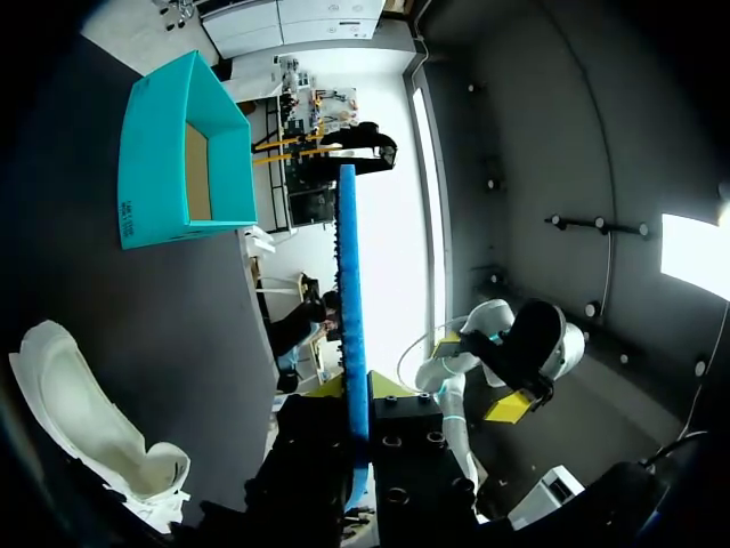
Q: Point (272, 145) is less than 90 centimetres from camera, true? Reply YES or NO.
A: NO
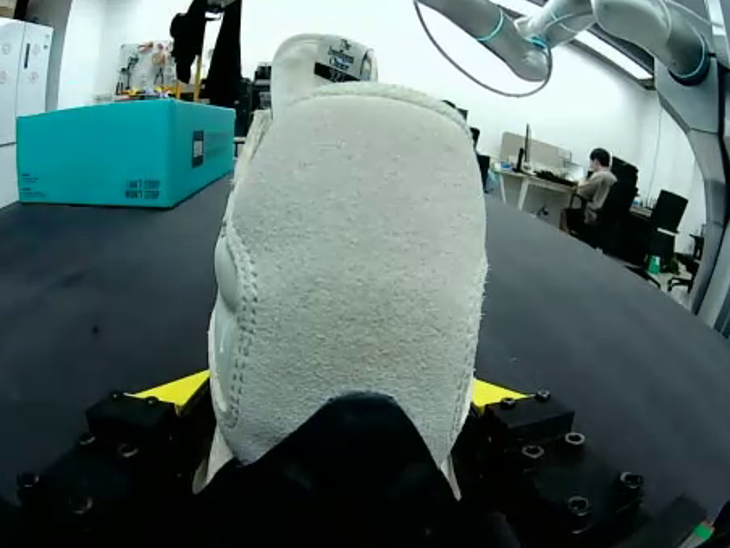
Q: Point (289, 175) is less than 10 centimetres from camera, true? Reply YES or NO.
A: YES
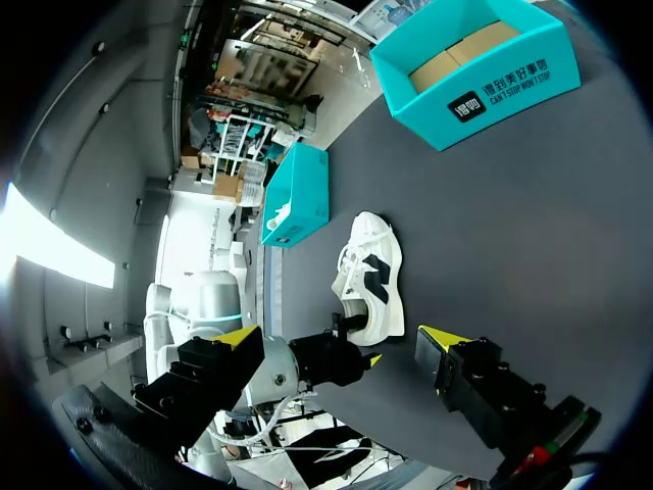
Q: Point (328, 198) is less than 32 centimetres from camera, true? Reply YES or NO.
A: NO
